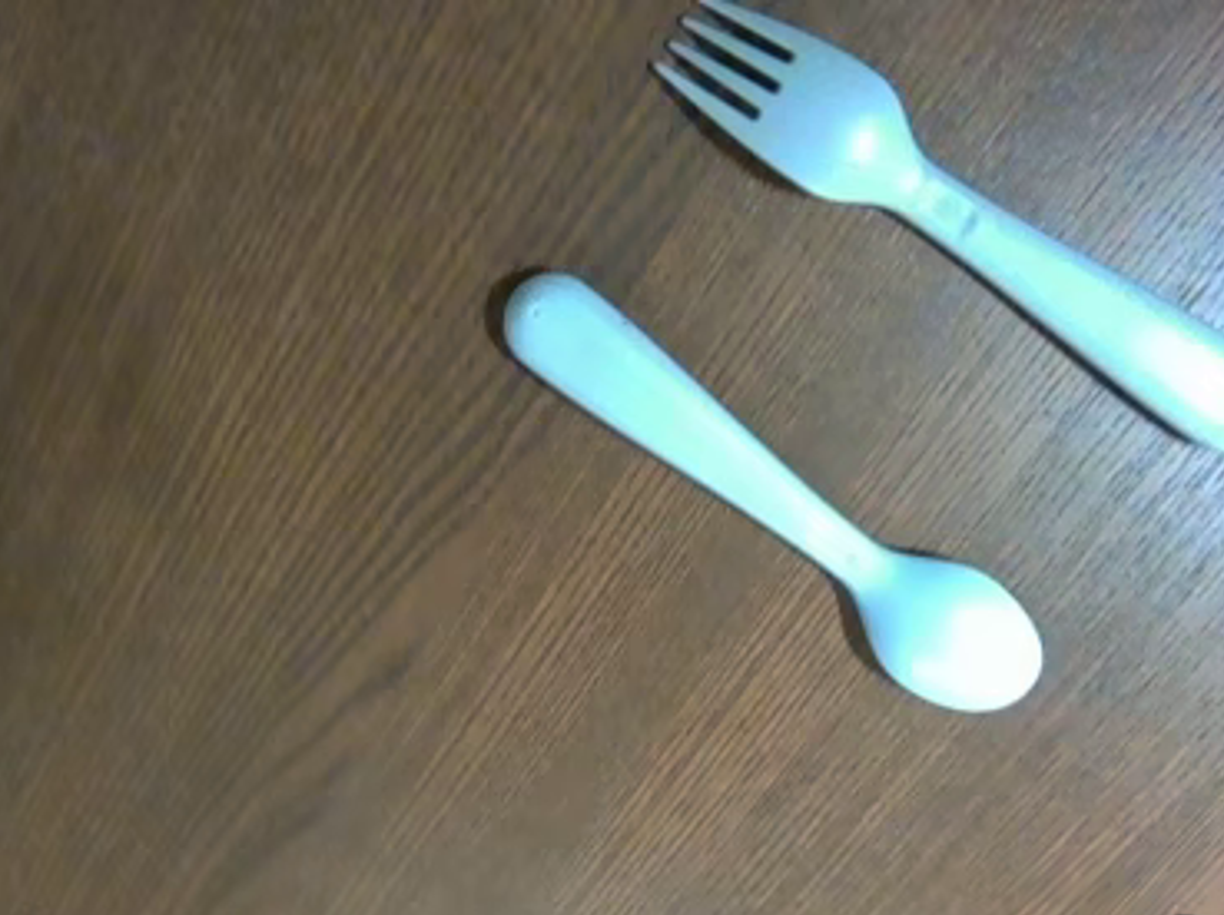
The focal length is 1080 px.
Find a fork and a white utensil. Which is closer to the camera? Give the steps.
Fork: at (811, 111), depth ≈ 21.7 cm
White utensil: at (950, 631), depth ≈ 25.9 cm
Comparison: 21.7 < 25.9
Answer: fork
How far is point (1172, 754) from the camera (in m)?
0.28
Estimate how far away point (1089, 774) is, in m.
0.28
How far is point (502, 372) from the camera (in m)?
0.25
